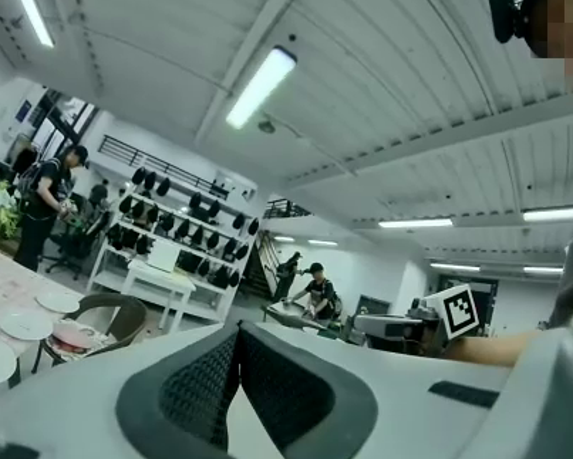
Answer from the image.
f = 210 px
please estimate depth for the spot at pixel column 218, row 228 around 9.9 ft
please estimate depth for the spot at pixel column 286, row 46 around 5.0 ft
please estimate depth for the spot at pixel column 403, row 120 around 6.7 ft
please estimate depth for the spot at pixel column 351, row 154 around 9.5 ft
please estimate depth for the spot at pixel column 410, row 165 around 8.8 ft
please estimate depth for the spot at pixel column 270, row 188 around 13.7 ft
